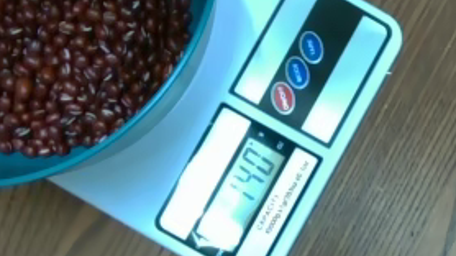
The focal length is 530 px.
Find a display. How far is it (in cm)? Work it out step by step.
Location: (256, 168)
Opposite edges: (212, 245), (266, 146)
Size in the image = √((266 − 212)² + (245 − 146)²) = 113 px
True size ≈ 5.4 cm
Depth = focal length × true size / size in the image = 530 × 5.4 / 113 = 25.3 cm
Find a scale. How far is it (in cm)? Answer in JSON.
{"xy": [212, 184], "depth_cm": 25.4}
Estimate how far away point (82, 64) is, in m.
0.223
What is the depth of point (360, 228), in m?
0.264
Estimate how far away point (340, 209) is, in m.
0.266
